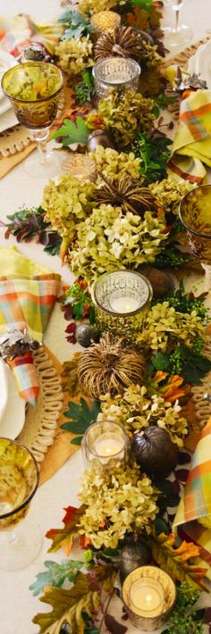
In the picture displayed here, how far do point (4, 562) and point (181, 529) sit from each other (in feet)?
0.78

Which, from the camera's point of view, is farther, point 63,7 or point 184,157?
point 63,7

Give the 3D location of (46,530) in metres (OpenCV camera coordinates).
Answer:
(-0.08, 0.29, 1.19)

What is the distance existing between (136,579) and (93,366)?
0.33 metres

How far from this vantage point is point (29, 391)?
1302mm

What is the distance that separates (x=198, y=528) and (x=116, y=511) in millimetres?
138

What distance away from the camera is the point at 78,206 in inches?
56.5

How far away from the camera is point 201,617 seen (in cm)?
108

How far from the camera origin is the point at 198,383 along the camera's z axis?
1.33 meters

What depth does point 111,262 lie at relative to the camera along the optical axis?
137 centimetres

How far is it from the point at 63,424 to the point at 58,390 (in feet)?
0.25

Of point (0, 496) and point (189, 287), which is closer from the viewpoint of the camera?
point (0, 496)

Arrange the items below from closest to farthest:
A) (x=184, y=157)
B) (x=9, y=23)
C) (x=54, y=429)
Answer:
1. (x=54, y=429)
2. (x=184, y=157)
3. (x=9, y=23)

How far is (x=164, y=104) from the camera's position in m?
1.83

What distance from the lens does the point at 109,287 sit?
1361 mm

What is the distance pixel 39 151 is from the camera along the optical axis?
5.77 feet

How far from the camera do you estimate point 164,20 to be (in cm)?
207

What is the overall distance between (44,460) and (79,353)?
0.19 metres

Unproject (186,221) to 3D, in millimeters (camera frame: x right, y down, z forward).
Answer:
(127, -151, 1376)

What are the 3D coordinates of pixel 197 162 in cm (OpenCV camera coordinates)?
(17, -29, 166)

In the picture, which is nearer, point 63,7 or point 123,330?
point 123,330

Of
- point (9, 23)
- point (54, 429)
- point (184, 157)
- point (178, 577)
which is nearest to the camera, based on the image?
point (178, 577)

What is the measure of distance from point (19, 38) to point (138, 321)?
94cm
